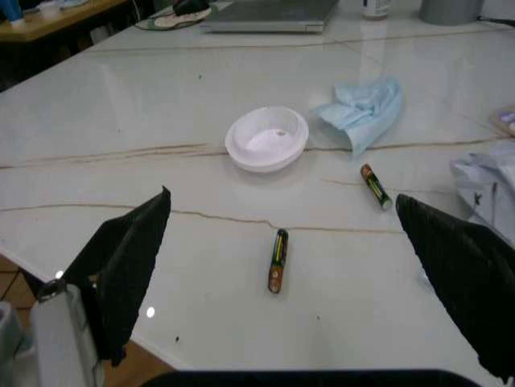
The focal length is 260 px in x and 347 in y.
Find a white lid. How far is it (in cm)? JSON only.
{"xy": [265, 139], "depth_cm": 31.2}
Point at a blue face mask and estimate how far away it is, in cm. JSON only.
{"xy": [367, 109], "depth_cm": 29.3}
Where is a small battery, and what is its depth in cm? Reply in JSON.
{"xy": [371, 179], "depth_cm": 23.7}
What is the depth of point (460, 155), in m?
0.253
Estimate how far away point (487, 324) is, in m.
0.073
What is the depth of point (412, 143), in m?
0.274
